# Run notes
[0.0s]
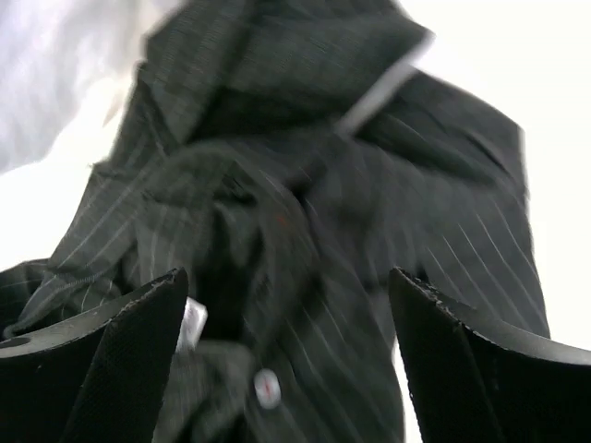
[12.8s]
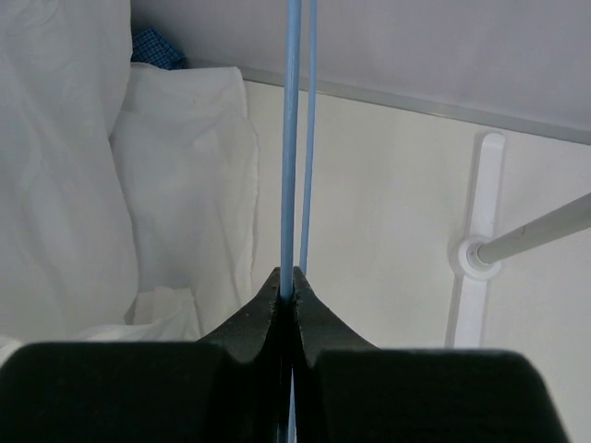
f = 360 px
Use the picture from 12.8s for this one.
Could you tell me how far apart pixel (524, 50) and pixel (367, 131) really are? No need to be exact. 9 inches
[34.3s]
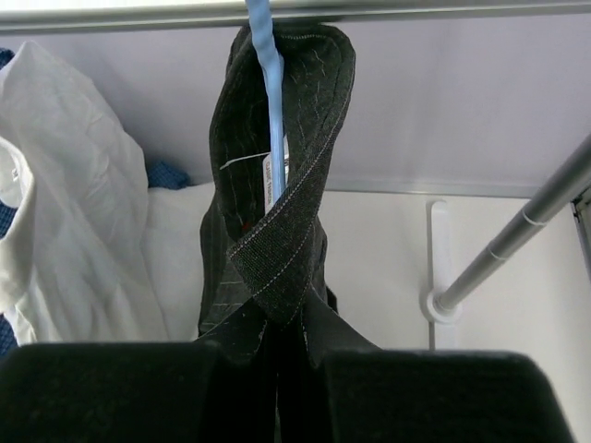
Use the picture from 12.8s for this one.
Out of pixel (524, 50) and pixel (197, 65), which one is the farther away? pixel (197, 65)
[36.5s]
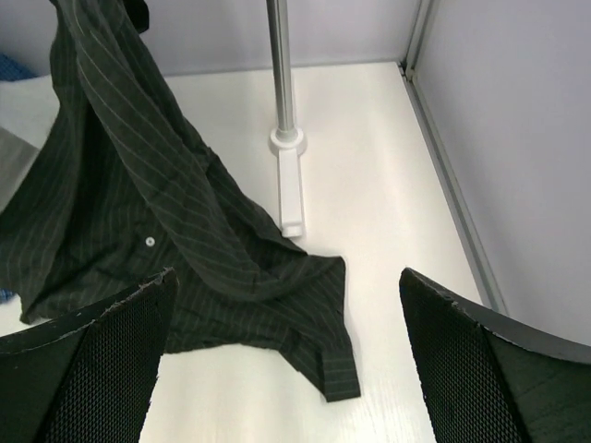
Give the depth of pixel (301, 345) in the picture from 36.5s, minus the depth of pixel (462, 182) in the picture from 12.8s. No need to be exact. -3 inches
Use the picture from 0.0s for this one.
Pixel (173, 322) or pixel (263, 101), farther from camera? pixel (263, 101)
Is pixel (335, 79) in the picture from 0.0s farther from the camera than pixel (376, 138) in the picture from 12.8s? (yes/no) no
